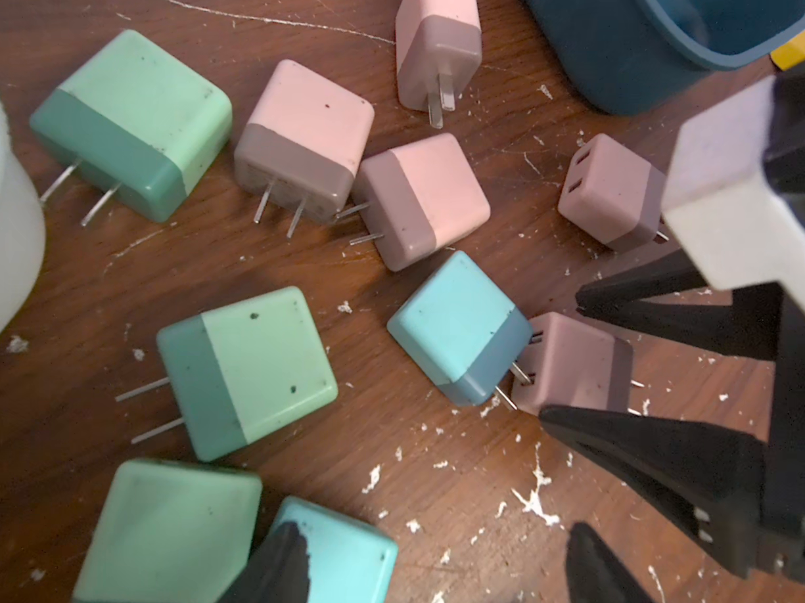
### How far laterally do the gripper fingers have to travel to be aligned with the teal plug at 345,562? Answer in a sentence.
The side-to-side move that centers the gripper on the teal plug at 345,562 is 1 inch to the left.

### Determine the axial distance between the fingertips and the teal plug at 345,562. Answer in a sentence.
In the pointing direction, the distance still to close between the jaws and the teal plug at 345,562 is 1 inch.

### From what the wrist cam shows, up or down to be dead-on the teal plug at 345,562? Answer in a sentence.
Pointing the TCP at the teal plug at 345,562 means moving it in the image down.

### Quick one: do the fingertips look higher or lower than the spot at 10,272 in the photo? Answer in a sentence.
In the photo, the fingertips appear lower than the spot at 10,272.

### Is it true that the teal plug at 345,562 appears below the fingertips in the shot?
Yes.

